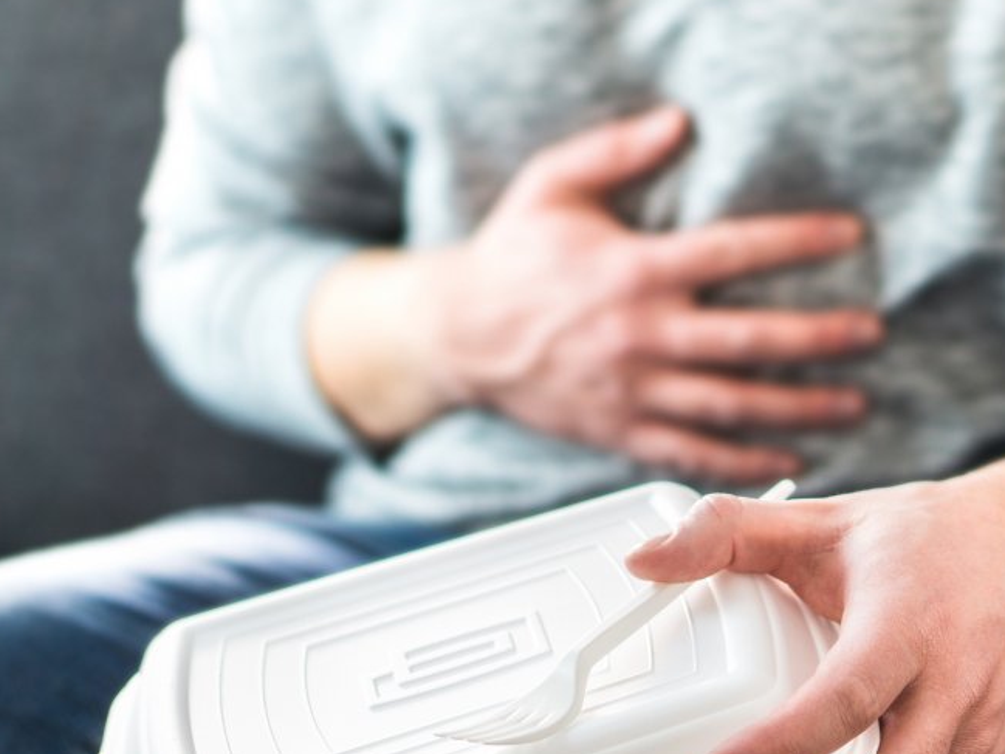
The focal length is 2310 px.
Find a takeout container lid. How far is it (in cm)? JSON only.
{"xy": [474, 663], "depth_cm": 70.6}
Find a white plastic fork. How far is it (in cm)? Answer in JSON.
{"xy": [576, 669], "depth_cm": 68.1}
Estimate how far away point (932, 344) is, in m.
1.012
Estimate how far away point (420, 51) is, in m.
1.031
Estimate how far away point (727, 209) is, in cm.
101.7
